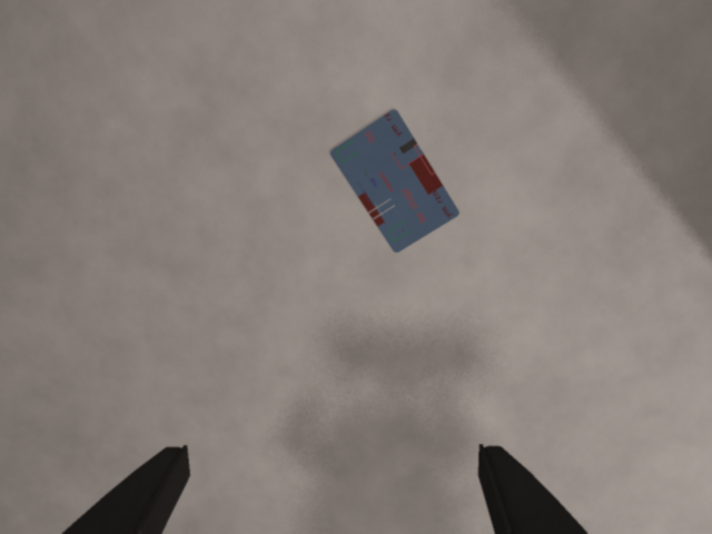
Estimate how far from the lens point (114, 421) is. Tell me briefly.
It's roughly 48cm from the lens.

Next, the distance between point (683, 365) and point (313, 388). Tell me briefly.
About 28cm apart.

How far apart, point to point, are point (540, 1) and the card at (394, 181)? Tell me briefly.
About 15cm apart.

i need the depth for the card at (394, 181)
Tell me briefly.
That's 41cm.

